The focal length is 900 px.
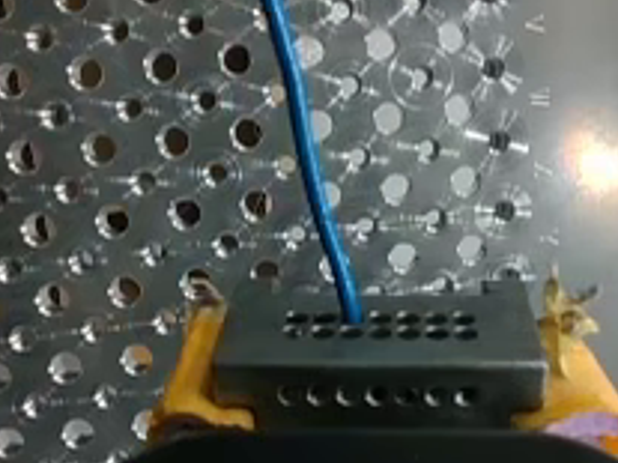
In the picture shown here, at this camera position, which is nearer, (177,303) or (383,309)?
(383,309)

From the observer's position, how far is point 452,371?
0.11 meters

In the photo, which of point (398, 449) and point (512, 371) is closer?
point (398, 449)

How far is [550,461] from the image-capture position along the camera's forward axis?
0.274 ft

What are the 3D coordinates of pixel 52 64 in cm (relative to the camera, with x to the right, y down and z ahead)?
(-6.9, -4.5, 25.3)

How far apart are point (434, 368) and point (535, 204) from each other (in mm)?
167

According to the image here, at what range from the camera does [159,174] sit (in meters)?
0.26

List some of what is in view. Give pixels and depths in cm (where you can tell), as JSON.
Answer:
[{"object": "black connector", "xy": [374, 345], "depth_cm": 11.9}, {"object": "blue cable", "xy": [300, 112]}]

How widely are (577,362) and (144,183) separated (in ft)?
0.54

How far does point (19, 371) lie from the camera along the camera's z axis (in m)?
0.27

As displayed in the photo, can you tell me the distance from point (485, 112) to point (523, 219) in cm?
3.5

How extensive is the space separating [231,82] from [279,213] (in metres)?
0.04

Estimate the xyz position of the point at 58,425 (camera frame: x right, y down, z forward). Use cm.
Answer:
(-7.5, 5.9, 27.5)

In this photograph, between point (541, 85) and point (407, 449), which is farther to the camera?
point (541, 85)

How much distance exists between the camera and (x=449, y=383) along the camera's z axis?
0.12m

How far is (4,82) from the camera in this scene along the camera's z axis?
255mm

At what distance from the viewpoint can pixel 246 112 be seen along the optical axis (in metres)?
0.26

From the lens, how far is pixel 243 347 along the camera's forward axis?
120 mm
